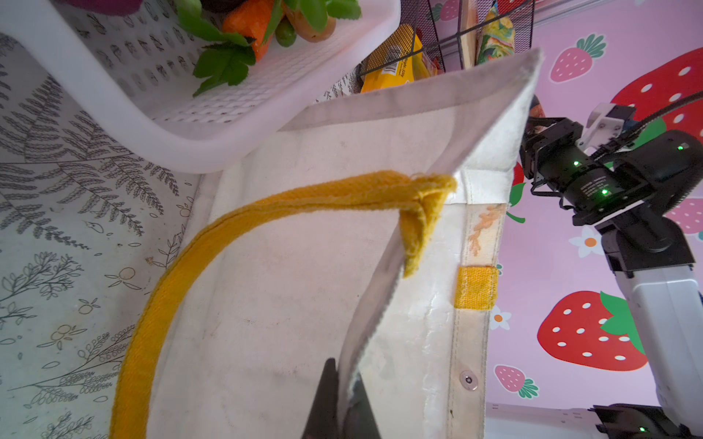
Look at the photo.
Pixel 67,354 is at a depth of 6 inches.
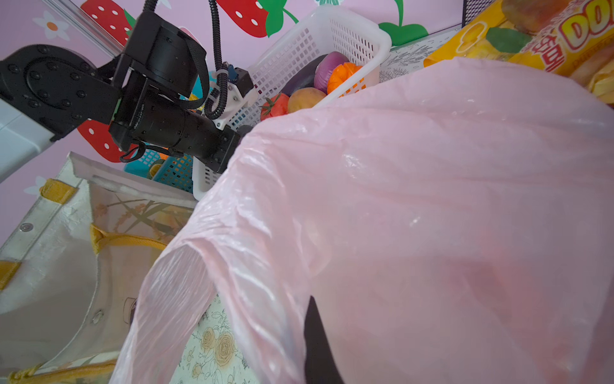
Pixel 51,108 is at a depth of 7 inches.
